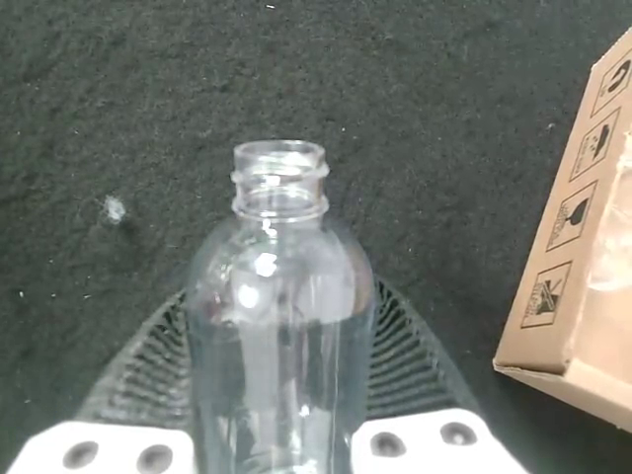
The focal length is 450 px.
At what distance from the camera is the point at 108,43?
8.42 inches

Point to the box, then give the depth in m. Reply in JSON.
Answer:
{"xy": [583, 248], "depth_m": 0.143}

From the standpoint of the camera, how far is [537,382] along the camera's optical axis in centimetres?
14.7

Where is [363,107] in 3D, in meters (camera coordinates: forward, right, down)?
(0.201, 0.024, -0.056)

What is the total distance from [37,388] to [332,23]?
20.1cm

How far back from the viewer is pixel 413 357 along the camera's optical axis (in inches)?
4.70

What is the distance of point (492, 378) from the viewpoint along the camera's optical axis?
168 millimetres

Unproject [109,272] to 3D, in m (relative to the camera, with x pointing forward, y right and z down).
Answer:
(0.183, -0.082, 0.017)

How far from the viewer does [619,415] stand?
5.55 inches

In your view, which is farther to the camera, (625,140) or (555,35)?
(555,35)

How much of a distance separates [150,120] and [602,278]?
201 mm

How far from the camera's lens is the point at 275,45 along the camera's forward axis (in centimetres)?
21.0

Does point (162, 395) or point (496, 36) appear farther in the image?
point (496, 36)

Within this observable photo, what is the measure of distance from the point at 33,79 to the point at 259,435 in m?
0.194

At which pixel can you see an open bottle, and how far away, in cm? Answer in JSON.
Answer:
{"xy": [277, 337], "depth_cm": 11.8}

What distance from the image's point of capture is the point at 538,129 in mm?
196

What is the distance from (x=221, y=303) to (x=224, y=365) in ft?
0.054

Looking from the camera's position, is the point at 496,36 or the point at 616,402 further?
the point at 496,36

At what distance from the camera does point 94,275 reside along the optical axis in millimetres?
183
